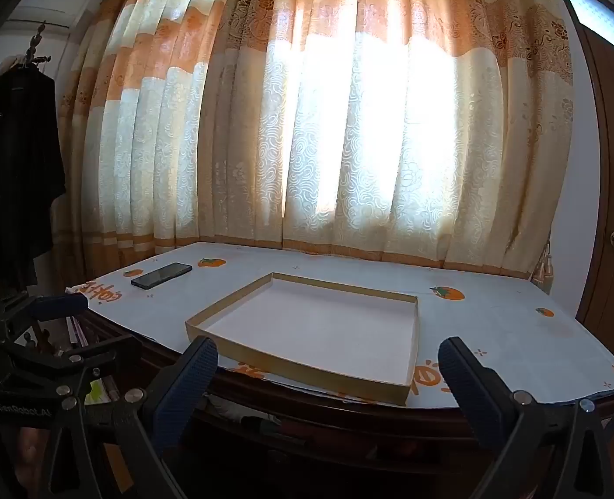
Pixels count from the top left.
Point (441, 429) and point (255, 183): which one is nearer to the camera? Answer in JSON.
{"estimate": "point (441, 429)"}
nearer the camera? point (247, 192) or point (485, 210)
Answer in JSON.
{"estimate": "point (485, 210)"}
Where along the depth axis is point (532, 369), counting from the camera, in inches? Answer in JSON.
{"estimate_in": 9.4}
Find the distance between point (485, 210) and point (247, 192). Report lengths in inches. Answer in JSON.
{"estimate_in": 27.3}
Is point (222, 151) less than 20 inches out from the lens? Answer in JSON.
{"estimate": false}
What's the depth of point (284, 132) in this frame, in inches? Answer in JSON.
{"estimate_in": 29.5}
